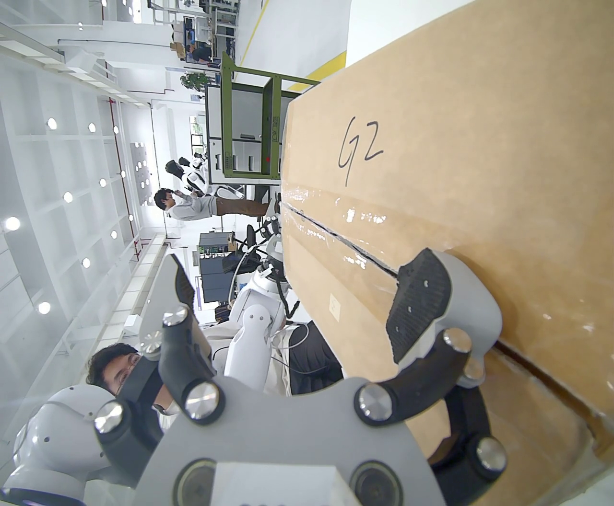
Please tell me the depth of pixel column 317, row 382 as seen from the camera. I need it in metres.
0.867 metres
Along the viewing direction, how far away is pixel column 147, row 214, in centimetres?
673.1 centimetres
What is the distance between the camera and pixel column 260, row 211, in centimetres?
286.2 centimetres
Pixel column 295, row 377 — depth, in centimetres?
92.3 centimetres
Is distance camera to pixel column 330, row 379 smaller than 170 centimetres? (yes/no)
Yes
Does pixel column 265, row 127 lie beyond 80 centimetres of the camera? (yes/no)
Yes
